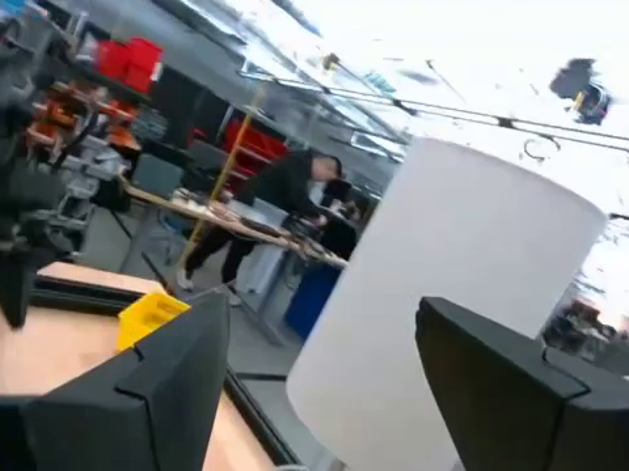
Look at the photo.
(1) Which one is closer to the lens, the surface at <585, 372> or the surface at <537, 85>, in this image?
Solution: The surface at <585, 372>, by the look of it.
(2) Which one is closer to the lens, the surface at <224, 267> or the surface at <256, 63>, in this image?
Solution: The surface at <224, 267>, by the look of it.
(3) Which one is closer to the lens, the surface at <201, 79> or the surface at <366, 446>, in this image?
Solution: The surface at <366, 446>, by the look of it.
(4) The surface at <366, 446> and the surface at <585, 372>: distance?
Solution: Around 0.28 metres.
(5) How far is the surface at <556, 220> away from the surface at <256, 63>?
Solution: They're about 5.39 metres apart.
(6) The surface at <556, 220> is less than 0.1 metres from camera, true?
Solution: no
